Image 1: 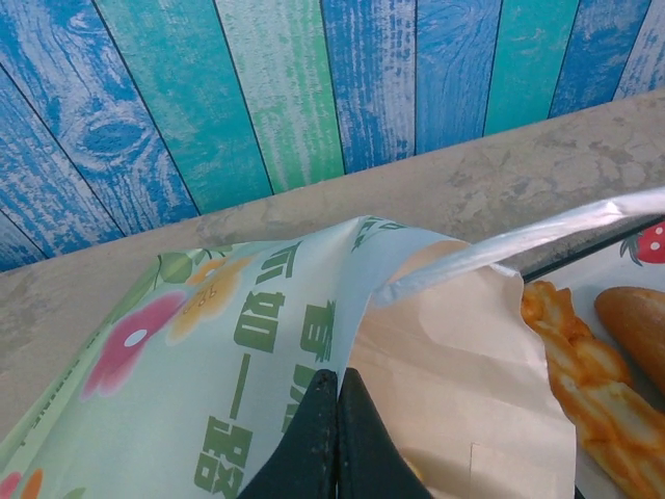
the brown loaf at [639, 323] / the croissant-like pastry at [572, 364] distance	2.2 in.
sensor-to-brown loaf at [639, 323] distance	11.2 in.
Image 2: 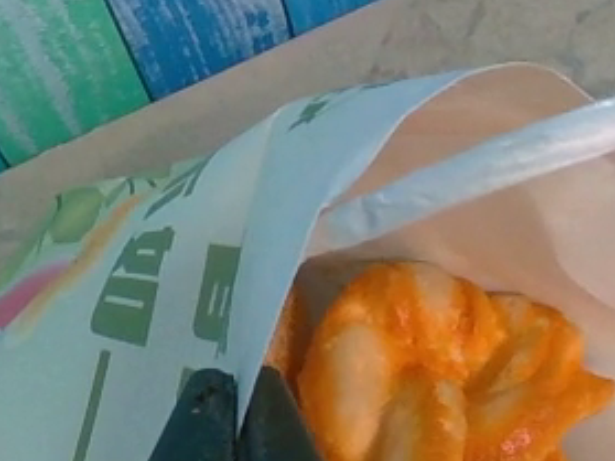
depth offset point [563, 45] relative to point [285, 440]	14.9 in.
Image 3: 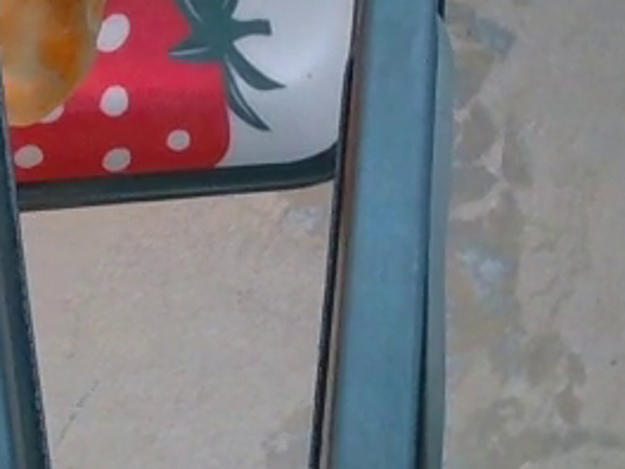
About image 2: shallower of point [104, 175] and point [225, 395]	Point [225, 395].
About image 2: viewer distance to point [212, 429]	3.1 in.
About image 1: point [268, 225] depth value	18.1 in.
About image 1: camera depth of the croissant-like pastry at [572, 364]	11.3 in.
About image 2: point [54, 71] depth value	18.5 in.
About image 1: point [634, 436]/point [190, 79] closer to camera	Point [634, 436].
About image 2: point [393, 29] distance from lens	19.2 in.
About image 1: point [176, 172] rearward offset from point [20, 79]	4.0 in.
